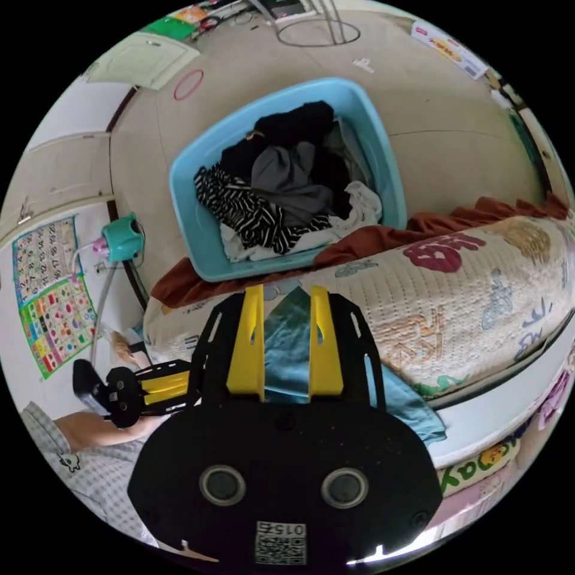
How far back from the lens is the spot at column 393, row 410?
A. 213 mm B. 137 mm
A
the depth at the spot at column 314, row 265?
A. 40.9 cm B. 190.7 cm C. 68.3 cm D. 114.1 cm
A
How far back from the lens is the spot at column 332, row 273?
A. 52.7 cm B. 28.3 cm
B
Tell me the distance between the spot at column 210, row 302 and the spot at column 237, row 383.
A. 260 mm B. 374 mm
B
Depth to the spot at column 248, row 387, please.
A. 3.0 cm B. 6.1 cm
B
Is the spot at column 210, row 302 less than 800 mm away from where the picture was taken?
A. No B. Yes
B
